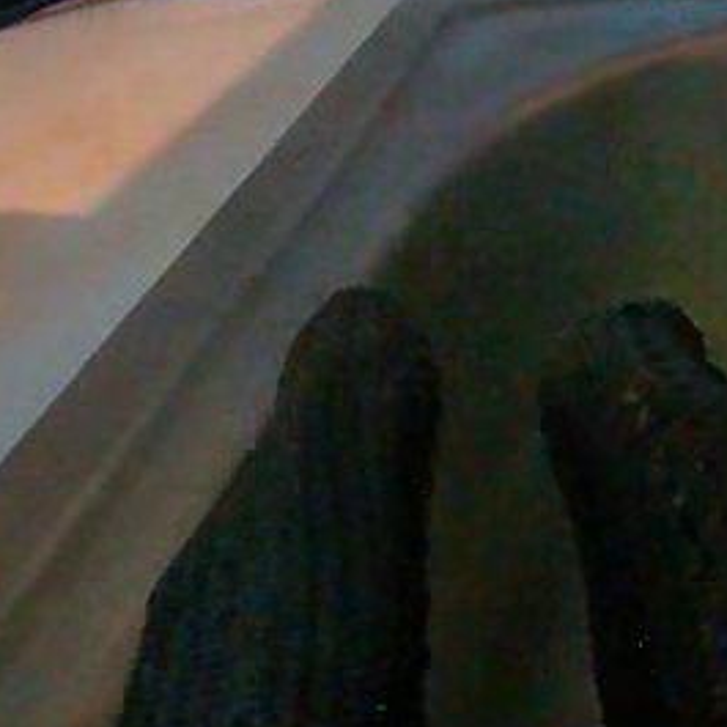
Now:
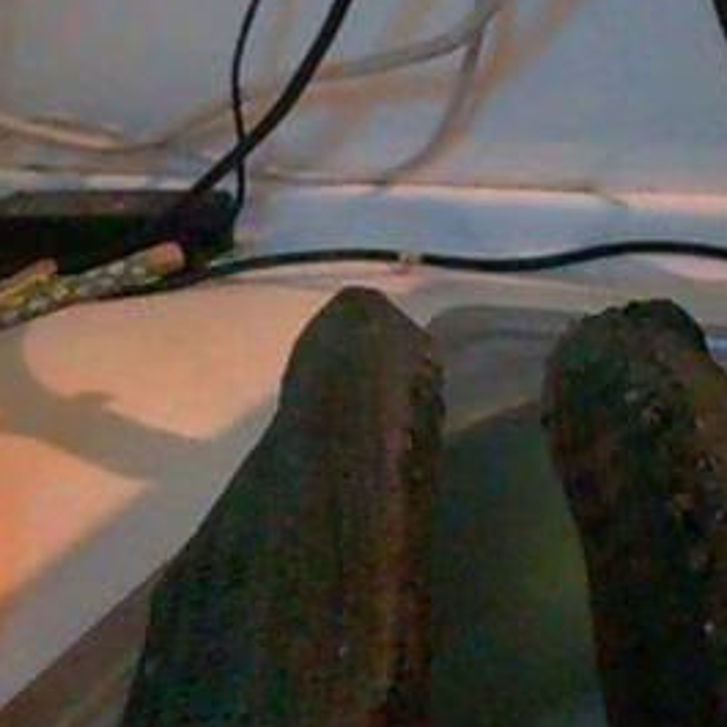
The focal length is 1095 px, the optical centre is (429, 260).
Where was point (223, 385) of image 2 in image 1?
[101, 135]
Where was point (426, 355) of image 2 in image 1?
on the gripper
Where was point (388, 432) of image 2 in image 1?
on the gripper
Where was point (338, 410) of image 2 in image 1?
on the gripper
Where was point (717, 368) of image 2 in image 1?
on the gripper
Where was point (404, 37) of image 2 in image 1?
out of view
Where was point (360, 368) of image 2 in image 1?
on the gripper
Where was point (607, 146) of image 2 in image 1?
out of view
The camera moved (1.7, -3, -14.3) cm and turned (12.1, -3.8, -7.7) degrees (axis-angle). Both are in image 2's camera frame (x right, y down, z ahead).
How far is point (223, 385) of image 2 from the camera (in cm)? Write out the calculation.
Match in image 1: (101, 135)
Lens distortion: small
With the camera's turn undone = (101, 135) rotated by (-12.1, 3.8, 7.7) degrees = (184, 330)
Shift in y = 330 - 385 = -55 px
Pixels from centre = 330 - 260 = 70 px
Depth = (focal length * move down - pixels from centre * move ahead) / shift = (1095 * (-3) - 70 * (-14.3)) / (-55) = (-3285 - (-1001)) / (-55) = -2284 / (-55) = 41.5 cm
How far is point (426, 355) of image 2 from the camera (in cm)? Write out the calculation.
Match in image 1: it moves with the camera, so can't triangulate
Depth ≈ 9.7 cm
